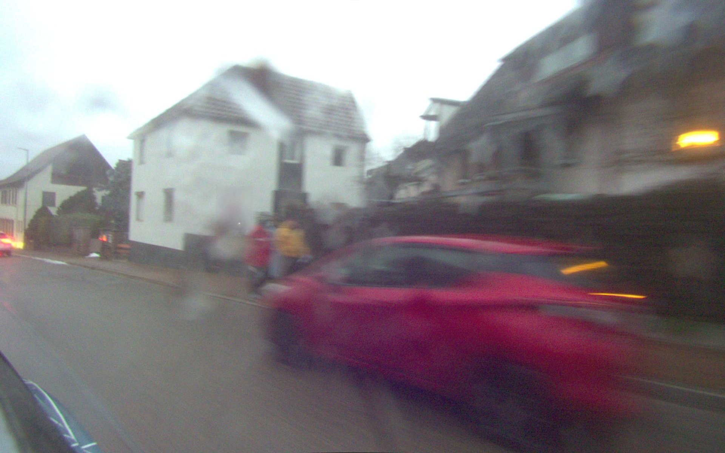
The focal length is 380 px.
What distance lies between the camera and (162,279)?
1206 centimetres

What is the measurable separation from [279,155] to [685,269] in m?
13.2

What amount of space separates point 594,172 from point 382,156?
478 cm

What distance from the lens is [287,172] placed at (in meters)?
15.4

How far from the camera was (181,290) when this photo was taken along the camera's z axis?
10125mm

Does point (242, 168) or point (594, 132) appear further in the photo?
point (242, 168)

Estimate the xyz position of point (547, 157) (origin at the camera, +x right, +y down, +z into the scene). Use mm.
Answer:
(4878, -1679, 9627)

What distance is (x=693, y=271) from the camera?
4.59 metres

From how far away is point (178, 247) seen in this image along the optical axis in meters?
13.9

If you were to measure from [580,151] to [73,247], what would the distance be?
28.2m

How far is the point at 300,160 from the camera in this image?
15650mm

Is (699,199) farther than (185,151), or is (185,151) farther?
(185,151)

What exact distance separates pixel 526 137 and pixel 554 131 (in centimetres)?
261

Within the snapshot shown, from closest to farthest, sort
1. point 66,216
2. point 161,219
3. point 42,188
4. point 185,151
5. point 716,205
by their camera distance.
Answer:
point 716,205 < point 185,151 < point 161,219 < point 66,216 < point 42,188

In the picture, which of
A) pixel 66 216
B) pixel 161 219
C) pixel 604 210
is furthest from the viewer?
pixel 66 216

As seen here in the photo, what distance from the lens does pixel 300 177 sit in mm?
15572

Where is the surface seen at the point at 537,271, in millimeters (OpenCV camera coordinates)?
(1272, 321, 2655)

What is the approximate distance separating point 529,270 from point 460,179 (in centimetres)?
1156

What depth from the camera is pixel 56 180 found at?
34293 millimetres

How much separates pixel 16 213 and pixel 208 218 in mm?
33279

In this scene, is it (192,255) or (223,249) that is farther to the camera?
(223,249)

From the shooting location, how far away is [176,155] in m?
14.3

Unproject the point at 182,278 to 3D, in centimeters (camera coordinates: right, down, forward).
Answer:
(-566, 169, 1226)
